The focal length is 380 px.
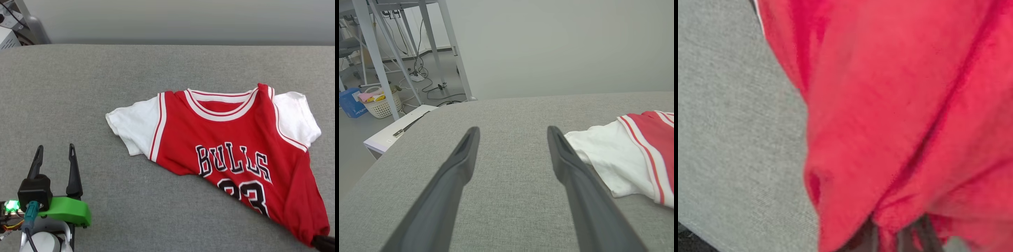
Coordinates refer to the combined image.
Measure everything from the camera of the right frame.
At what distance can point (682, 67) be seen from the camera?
0.210 meters

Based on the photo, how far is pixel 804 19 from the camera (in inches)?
5.05

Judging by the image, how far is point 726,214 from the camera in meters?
0.193

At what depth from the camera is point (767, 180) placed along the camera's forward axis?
0.581ft

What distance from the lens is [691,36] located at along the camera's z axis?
206mm

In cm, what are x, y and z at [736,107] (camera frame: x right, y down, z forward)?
(-5.2, -0.9, 18.8)

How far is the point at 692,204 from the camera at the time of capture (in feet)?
0.683

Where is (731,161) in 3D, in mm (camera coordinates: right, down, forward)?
(-56, 18, 190)

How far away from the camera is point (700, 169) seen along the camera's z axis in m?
0.203

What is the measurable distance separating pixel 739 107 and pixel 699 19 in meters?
0.054

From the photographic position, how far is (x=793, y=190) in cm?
17.0

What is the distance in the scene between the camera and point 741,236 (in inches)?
7.37

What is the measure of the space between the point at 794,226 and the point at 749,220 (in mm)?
29

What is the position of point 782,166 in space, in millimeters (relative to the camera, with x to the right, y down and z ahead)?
(-28, 19, 172)
